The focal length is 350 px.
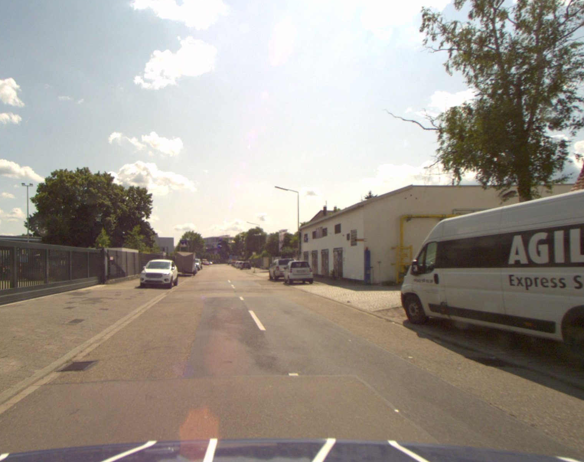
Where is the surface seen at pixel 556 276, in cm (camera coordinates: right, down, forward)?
(352, 68, 574)

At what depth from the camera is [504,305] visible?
6621 mm

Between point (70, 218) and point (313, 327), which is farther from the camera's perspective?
point (70, 218)

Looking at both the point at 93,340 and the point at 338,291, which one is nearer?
the point at 93,340

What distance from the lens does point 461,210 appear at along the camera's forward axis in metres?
23.0

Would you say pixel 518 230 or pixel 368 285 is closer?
pixel 518 230

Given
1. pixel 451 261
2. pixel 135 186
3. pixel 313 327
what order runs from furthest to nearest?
1. pixel 135 186
2. pixel 313 327
3. pixel 451 261

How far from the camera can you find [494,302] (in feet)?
22.4

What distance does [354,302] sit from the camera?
14.7 m

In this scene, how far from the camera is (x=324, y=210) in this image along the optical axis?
7267cm

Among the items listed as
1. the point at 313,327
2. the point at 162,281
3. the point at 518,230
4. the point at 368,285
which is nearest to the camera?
the point at 518,230

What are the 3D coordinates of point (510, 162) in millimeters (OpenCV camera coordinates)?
(5960, -1855, 11914)

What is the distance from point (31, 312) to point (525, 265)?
38.9 ft

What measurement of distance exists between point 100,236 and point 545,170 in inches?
1425

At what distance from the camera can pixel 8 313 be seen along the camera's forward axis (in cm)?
848

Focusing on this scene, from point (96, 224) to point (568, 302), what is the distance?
43085mm

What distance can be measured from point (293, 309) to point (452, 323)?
17.5 feet

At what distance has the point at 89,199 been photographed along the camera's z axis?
36128 mm

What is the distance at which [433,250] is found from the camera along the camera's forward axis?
8472 millimetres

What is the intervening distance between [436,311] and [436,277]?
2.35ft

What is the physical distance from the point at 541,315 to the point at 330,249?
70.7ft

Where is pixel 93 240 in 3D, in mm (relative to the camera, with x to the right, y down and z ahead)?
(-24827, 1003, 39261)

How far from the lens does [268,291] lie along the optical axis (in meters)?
19.1
